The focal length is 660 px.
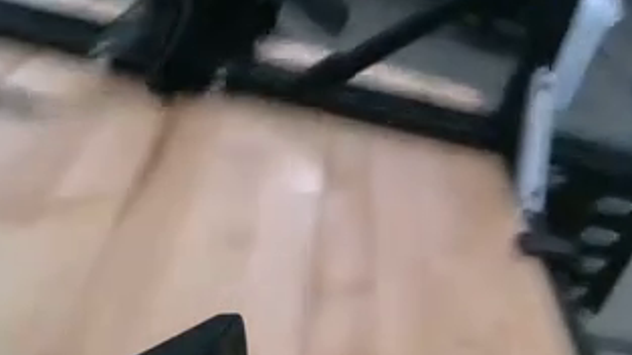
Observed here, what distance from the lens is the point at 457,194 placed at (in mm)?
627

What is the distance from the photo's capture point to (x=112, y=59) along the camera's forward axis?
69.4 cm

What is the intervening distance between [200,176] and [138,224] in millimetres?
84

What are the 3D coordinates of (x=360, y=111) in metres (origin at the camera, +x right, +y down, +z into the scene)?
(0.050, -0.070, 0.716)

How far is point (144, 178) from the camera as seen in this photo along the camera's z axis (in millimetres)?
541

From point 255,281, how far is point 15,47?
381 millimetres

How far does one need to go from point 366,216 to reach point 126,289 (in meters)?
0.21

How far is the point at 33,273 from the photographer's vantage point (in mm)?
427

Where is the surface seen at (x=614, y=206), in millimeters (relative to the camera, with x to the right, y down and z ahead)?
(358, 34, 740)

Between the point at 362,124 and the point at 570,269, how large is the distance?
0.27 meters

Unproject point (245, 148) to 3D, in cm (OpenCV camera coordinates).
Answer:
(-6.1, -2.5, 61.3)

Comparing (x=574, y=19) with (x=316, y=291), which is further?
(x=574, y=19)

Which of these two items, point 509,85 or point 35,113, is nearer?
point 35,113

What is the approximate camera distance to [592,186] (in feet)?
2.40

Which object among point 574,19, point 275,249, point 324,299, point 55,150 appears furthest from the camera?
point 574,19

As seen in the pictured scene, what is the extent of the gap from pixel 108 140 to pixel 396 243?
25.3 centimetres

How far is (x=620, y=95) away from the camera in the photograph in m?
3.47

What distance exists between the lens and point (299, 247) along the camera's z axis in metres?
0.50

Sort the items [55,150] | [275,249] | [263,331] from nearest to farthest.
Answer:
[263,331] → [275,249] → [55,150]

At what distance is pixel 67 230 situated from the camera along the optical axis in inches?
18.41

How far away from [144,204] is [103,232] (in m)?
0.04

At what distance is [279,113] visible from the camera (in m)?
0.69

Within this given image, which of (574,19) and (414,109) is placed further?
(414,109)
